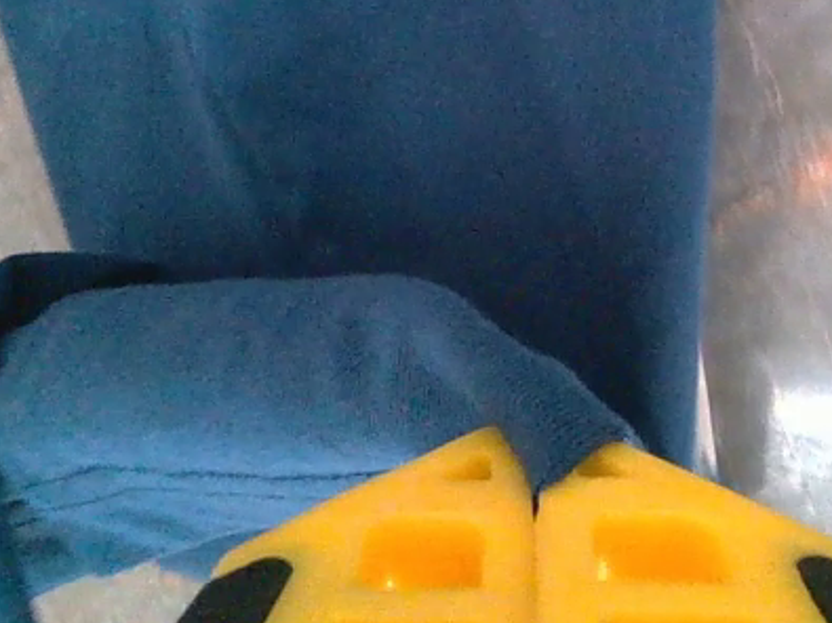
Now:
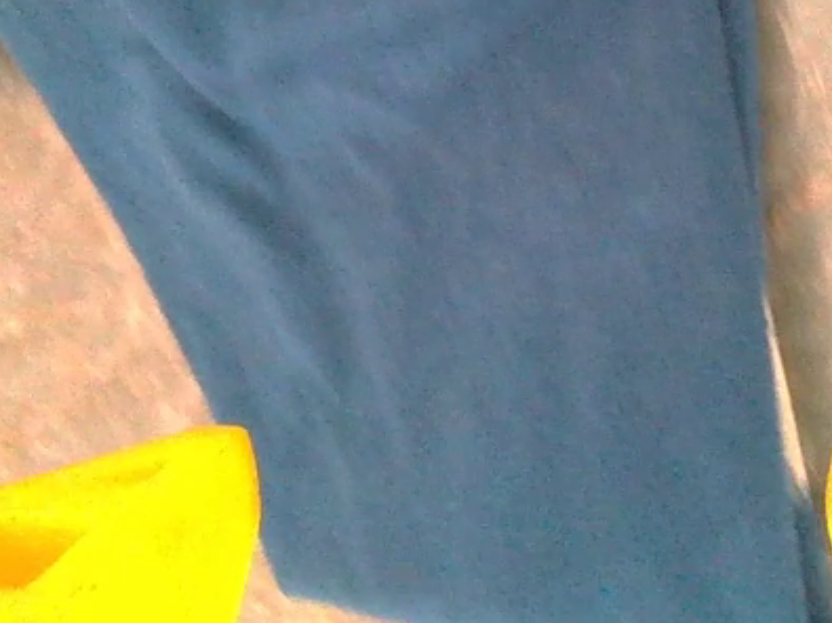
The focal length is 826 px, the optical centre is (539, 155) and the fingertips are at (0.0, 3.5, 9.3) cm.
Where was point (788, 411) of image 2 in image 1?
[704, 397]
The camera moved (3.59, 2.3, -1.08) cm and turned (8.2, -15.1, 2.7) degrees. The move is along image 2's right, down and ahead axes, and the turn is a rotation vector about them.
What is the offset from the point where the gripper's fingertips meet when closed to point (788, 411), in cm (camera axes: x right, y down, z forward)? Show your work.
In image 1: (704, 397)
Lens distortion: small
Corrected for the turn = (704, 397) rotated by (-8.2, 15.1, -2.7) degrees = (984, 550)
Shift in x = 984 - 788 = 196 px
Pixels from centre = 984 - 539 = 445 px
Depth = (focal length * move right - pixels from centre * move ahead) / shift = (826 * 3.59 - 445 * (-1.08)) / 196 = (2965.34 - (-480.6)) / 196 = 3445.94 / 196 = 17.6 cm
Right of the camera = (x - centre x) * depth / focal length = (788 - 539) * 17.6 / 826 = 5.3 cm
Down from the camera = (y - centre y) * depth / focal length = (411 - 155) * 17.6 / 826 = 5.5 cm
From the fingertips = (right, down, depth) - fingertips = (5.3, 5.5, 17.6) - (0.0, 3.5, 9.3) = (5.3, 2.0, 8.3) cm
Between the fingers? no
